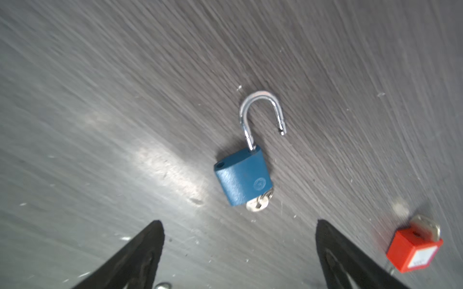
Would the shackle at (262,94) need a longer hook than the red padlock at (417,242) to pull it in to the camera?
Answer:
no
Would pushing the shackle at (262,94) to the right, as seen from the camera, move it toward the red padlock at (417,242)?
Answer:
yes
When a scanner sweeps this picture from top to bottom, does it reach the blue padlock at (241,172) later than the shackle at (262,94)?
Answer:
yes
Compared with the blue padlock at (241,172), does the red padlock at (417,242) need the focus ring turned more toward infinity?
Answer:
yes
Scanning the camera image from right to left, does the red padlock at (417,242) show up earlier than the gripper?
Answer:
yes
